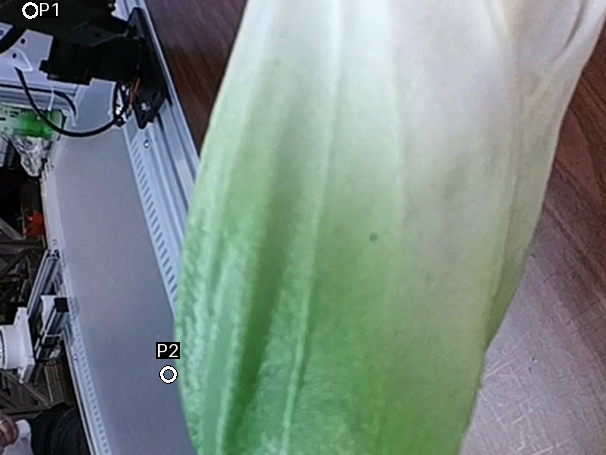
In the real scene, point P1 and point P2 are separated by 479mm, point to point.
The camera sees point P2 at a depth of 508mm.
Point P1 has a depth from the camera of 92mm.
